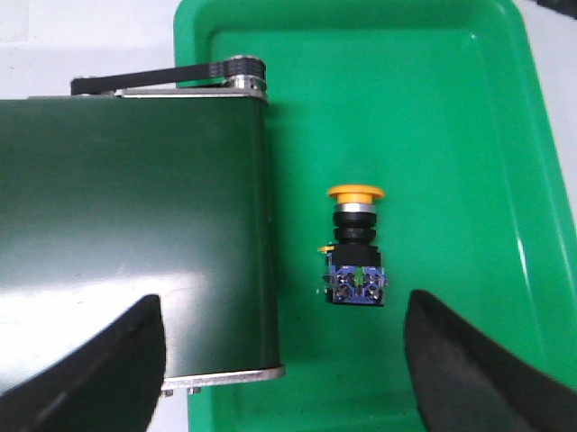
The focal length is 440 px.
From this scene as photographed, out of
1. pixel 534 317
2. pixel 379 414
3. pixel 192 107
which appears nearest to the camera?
pixel 192 107

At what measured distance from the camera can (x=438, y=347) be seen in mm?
86

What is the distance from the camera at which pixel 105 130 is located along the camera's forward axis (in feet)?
0.796

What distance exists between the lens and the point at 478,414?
0.227 feet

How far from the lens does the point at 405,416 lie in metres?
0.289

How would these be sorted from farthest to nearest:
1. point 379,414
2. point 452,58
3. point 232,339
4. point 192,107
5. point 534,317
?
point 452,58
point 534,317
point 379,414
point 192,107
point 232,339

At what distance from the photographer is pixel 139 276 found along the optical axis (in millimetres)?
228

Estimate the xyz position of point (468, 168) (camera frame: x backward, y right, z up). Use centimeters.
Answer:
(-33.8, 13.9, 2.8)

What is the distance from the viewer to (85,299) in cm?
22.2

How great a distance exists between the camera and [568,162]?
0.351 meters

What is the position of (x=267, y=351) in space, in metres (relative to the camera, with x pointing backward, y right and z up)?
(-0.227, -0.009, -0.075)

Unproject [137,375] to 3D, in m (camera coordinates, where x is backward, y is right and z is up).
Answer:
(-0.086, -0.029, -0.033)

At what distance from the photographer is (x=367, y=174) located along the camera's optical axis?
1.074 ft

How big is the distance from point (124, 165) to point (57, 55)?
0.453 ft

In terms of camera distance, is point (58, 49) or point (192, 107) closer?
point (192, 107)

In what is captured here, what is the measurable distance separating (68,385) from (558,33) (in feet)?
1.453

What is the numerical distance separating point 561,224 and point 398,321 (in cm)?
12.9

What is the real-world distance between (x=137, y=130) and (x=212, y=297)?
0.329ft

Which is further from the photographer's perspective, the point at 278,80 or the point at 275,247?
the point at 278,80

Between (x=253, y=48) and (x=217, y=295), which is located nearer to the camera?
(x=217, y=295)

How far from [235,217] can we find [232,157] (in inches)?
1.34

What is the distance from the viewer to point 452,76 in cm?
35.6

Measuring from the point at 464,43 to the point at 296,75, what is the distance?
14.4 centimetres
